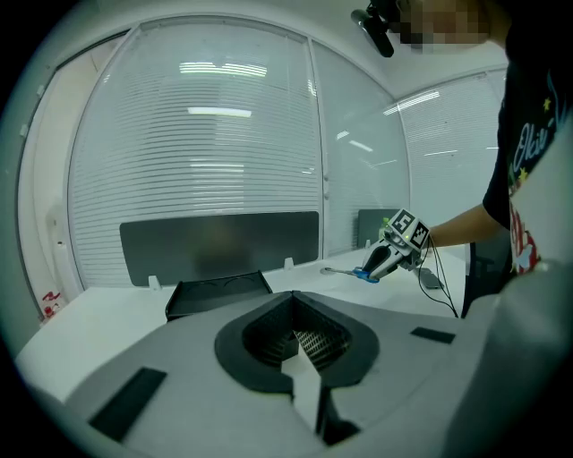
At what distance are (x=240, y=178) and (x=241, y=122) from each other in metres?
0.241

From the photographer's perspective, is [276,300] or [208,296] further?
[208,296]

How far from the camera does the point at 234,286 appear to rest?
33.0cm

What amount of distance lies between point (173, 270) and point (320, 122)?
93.9 centimetres

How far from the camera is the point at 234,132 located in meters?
0.450

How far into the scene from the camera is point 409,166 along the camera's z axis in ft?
3.692

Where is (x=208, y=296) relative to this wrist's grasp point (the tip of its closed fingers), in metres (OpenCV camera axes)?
(-0.205, 0.118, 0.168)

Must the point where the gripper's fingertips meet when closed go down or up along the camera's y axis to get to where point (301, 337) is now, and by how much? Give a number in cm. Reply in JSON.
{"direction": "down", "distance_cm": 3.6}

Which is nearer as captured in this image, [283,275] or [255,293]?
[255,293]

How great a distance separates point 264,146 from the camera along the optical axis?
51.0 cm

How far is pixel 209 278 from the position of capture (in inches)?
17.27

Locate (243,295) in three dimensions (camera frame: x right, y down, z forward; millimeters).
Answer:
(-112, 167, 295)

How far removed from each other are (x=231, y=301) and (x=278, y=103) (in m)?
0.795

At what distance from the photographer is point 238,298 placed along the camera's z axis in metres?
0.283

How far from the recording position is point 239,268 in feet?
1.590

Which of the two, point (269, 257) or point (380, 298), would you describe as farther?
point (269, 257)

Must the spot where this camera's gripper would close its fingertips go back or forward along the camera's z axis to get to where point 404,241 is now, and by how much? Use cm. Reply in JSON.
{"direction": "forward", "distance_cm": 14.8}

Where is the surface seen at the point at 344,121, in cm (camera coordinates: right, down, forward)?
(33.9, -65.3, 67.9)

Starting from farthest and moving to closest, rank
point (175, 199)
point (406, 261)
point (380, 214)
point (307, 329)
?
point (380, 214) → point (175, 199) → point (406, 261) → point (307, 329)

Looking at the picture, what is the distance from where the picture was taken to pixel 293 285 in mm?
453

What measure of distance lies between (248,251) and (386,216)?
978 mm

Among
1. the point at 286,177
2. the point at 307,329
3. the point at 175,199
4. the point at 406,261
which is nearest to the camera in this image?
the point at 307,329

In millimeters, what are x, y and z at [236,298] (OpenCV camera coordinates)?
(-123, 170, 283)

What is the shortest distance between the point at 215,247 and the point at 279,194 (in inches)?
12.88

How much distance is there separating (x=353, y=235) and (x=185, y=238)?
2.791 feet

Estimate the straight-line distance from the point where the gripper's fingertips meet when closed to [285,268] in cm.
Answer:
47.1

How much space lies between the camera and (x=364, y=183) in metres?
0.800
